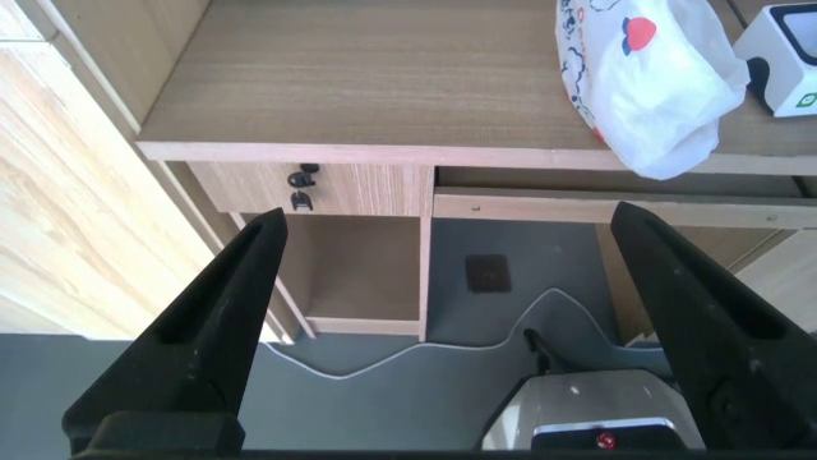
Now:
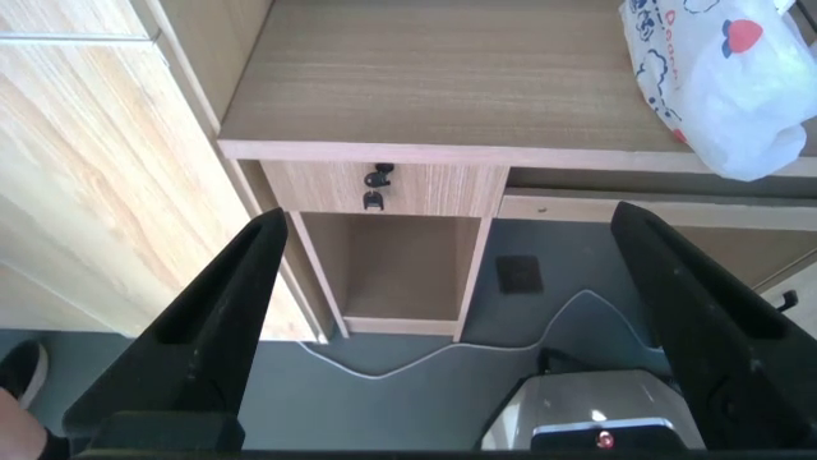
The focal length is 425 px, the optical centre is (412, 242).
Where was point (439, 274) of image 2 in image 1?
[404, 273]
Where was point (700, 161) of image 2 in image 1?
[617, 159]
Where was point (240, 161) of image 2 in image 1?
[168, 163]
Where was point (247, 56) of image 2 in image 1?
[176, 57]
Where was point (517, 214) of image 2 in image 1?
[452, 212]
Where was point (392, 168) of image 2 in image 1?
[317, 168]
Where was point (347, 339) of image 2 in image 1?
[314, 339]
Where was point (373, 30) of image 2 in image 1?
[306, 30]
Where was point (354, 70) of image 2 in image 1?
[281, 71]
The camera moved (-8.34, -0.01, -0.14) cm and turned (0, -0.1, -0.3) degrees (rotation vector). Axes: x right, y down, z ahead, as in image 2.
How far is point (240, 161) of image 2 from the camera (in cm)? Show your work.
Match in image 1: (168, 163)
Lens distortion: small
Corrected for the turn = (168, 163) rotated by (0, 0.1, 0.3) degrees = (169, 162)
Parallax in x = 169 - 240 = -71 px
Pixels from centre = 169 - 412 = -243 px
Depth = (focal length · move right - pixels from centre · move ahead) / parallax = (425 · (-8.34) - (-243) · (-0.14)) / (-71) = (-3544.5 - 34.02) / (-71) = -3578.52 / (-71) = 50.4 cm
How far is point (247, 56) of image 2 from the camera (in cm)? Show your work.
Match in image 1: (176, 57)
Lens distortion: small
Corrected for the turn = (176, 57) rotated by (0, 0.1, 0.3) degrees = (178, 56)
Parallax in x = 178 - 247 = -69 px
Pixels from centre = 178 - 412 = -234 px
Depth = (focal length · move right - pixels from centre · move ahead) / parallax = (425 · (-8.34) - (-234) · (-0.14)) / (-69) = (-3544.5 - 32.76) / (-69) = -3577.26 / (-69) = 51.8 cm
